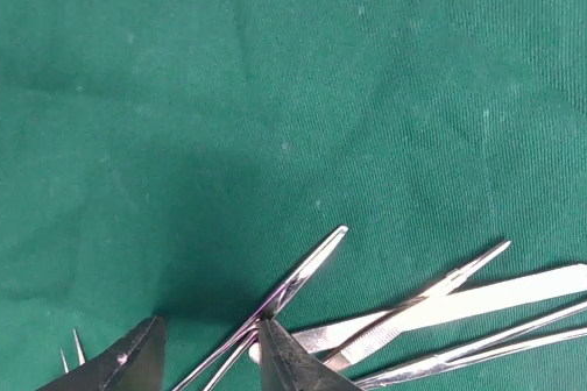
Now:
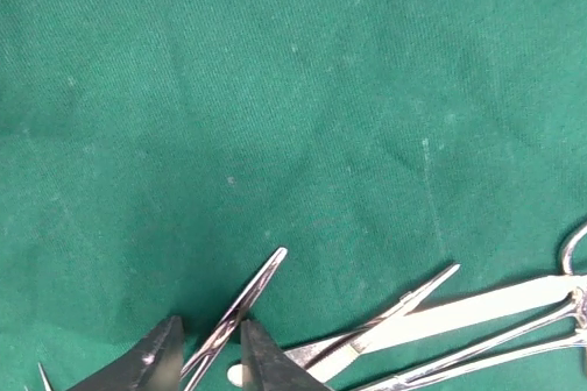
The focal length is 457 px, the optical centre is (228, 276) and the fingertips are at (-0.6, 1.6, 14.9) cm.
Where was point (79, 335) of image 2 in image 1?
[118, 302]
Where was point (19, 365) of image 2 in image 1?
[54, 331]
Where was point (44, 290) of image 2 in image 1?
[86, 254]
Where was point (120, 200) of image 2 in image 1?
[171, 163]
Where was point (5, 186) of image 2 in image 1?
[54, 145]
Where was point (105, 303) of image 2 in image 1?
[147, 269]
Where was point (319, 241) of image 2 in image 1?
[370, 213]
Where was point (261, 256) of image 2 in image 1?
[310, 227]
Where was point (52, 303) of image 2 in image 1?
[93, 267]
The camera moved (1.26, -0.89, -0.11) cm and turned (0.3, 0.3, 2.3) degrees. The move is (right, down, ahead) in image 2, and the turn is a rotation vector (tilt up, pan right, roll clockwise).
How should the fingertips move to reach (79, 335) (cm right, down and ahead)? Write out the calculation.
Match in image 1: (118, 302)
Lens distortion: small
With the camera's turn undone = (118, 302) rotated by (-0.3, -0.3, -2.3) degrees = (117, 309)
Parallax in x = 117 − 79 = 38 px
Pixels from centre = 117 − 228 = -111 px
Depth = (focal length × move right − pixels from centre × move ahead) / parallax = (457 × 1.26 − (-111) × (-0.11)) / 38 = (575.82 − 12.21) / 38 = 563.61 / 38 = 14.8 cm
Right of the camera = (x − centre x) × depth / focal length = (79 − 228) × 14.8 / 457 = -4.8 cm
Down from the camera = (y − centre y) × depth / focal length = (335 − 276) × 14.8 / 457 = 1.9 cm
Offset = (right, down, depth) − fingertips = (-4.8, 1.9, 14.8) − (-0.6, 1.6, 14.9) = (-4.2, 0.3, -0.1) cm
Would closing now pinch that exact spot? maybe
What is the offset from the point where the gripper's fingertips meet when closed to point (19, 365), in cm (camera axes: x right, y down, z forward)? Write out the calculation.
Match in image 1: (54, 331)
Lens distortion: small
With the camera's turn undone = (54, 331) rotated by (-0.3, -0.3, -2.3) degrees = (54, 341)
Parallax in x = 54 − 19 = 35 px
Pixels from centre = 54 − 228 = -174 px
Depth = (focal length × move right − pixels from centre × move ahead) / parallax = (457 × 1.26 − (-174) × (-0.11)) / 35 = (575.82 − 19.14) / 35 = 556.68 / 35 = 15.9 cm
Right of the camera = (x − centre x) × depth / focal length = (19 − 228) × 15.9 / 457 = -7.3 cm
Down from the camera = (y − centre y) × depth / focal length = (365 − 276) × 15.9 / 457 = 3.1 cm
Offset = (right, down, depth) − fingertips = (-7.3, 3.1, 15.9) − (-0.6, 1.6, 14.9) = (-6.7, 1.5, 1.0) cm
Would closing now pinch that exact spot? no
